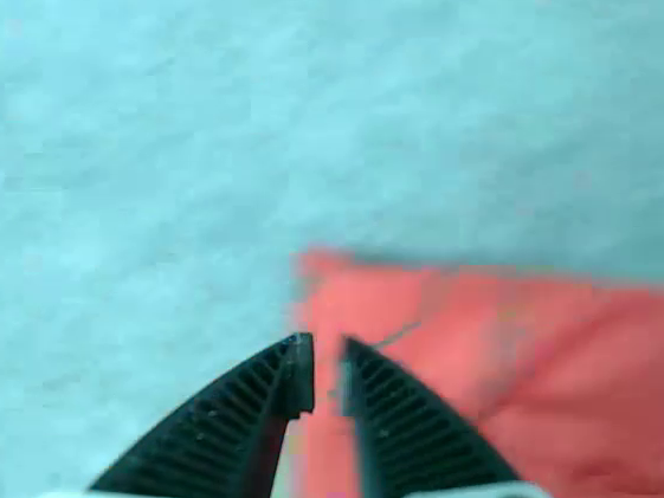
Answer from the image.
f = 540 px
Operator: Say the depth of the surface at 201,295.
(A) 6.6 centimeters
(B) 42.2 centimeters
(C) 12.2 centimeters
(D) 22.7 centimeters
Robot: D
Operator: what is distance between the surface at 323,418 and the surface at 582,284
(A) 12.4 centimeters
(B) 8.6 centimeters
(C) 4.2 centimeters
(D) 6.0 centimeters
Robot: A
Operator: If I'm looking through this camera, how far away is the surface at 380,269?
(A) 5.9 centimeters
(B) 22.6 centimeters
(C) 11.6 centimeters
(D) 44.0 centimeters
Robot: B
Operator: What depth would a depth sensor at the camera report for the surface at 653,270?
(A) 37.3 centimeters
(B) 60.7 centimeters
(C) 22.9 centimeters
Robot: C
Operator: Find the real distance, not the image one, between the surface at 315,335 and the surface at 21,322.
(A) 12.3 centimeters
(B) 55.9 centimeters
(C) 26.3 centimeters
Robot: A
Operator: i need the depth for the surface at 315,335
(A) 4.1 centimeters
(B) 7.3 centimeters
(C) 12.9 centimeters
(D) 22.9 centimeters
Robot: D
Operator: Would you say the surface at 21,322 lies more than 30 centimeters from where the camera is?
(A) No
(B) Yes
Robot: A
